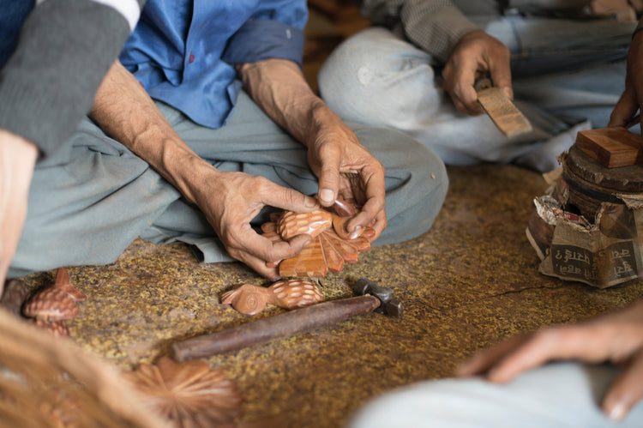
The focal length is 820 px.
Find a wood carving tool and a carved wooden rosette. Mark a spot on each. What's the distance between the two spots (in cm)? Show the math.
Wood carving tool: pixel (290, 322), depth ≈ 108.5 cm
Carved wooden rosette: pixel (322, 242), depth ≈ 119.0 cm
Difference in the image plane ≈ 11.2 cm
Depth difference = 119.0 − 108.5 = 10.5 cm
Straight-line distance = √(difference in the image plane² + depth difference²) = √(11.2² + 10.5²) = 15.4 cm
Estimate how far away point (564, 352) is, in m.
0.834
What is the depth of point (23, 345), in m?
0.843
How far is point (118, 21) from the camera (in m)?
0.962
